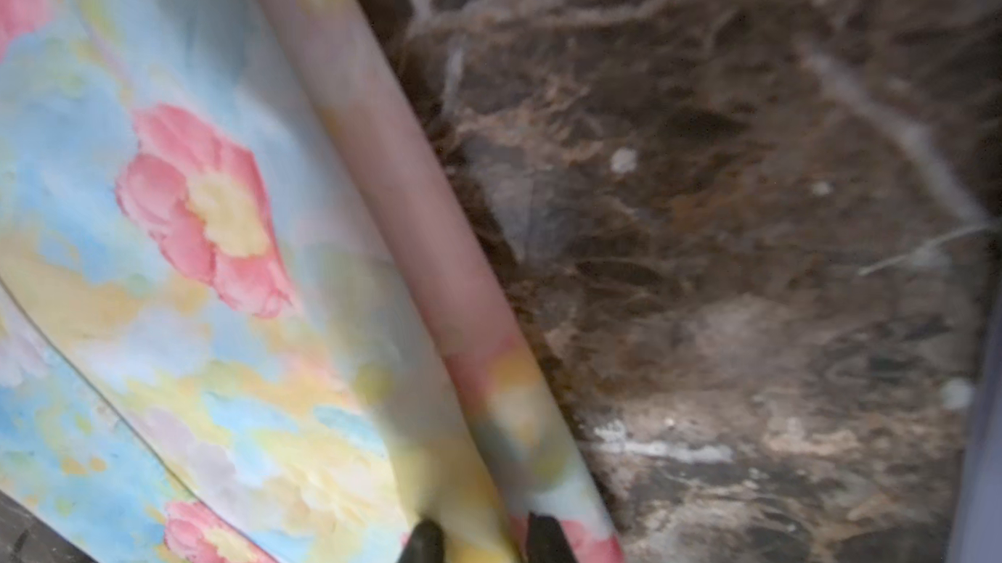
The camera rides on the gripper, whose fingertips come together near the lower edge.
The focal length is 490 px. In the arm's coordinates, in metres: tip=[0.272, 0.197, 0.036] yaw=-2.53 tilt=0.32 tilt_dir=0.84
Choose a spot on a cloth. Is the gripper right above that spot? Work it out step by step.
Cloth: at (92, 260)
Where the gripper would land: (506, 480)
Gap right in the image ≈ -0.094 m
Gap up in the image ≈ 0.038 m
Image right, in the arm's axes = (cos(yaw), sin(yaw)) = (cos(-2.53), sin(-2.53)) = (-0.819, -0.574)
Image up, in the arm's axes = (-sin(yaw), cos(yaw)) = (0.574, -0.819)
Move = gap right × image right + gap up × image up = -0.094 × (-0.819, -0.574) + 0.038 × (0.574, -0.819) = (0.099, 0.023) m
New position = tip + move = (0.272, 0.197) + (0.099, 0.023) = (0.371, 0.220) m
Length of the move = √(0.099² + 0.023²) = 0.102 m
Lined up (within 0.02 m)? 0.102 ≥ 0.02, so no
